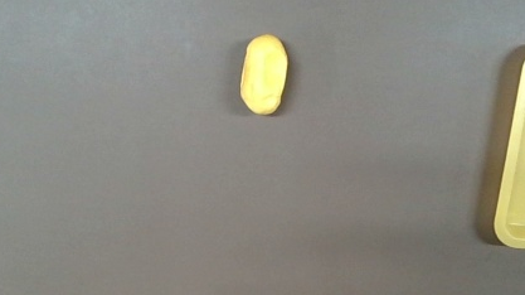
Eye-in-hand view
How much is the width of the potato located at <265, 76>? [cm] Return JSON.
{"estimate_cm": 5.3}
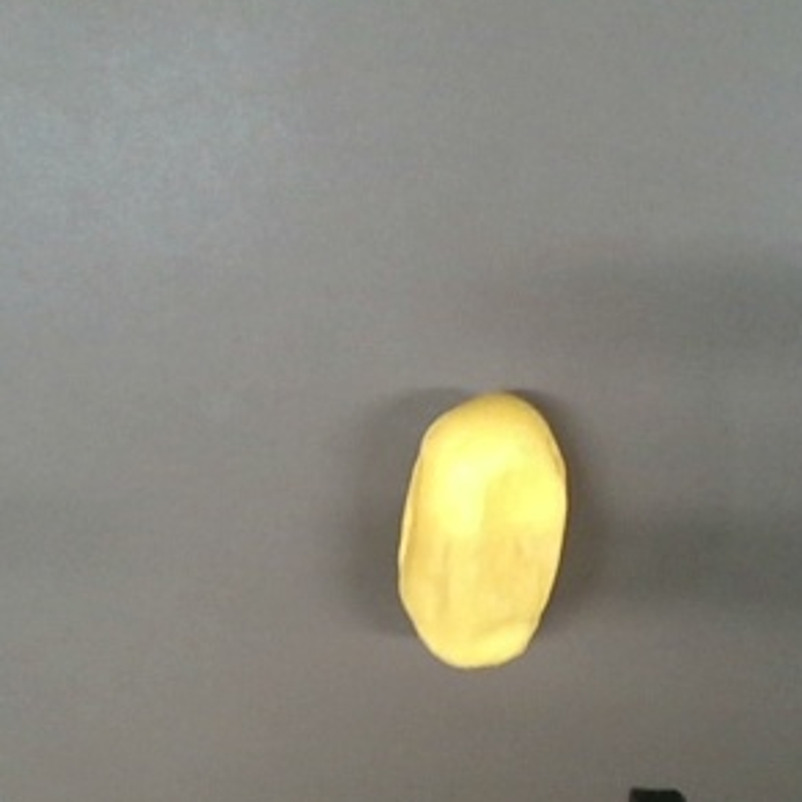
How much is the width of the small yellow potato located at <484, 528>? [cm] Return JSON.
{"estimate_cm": 5.1}
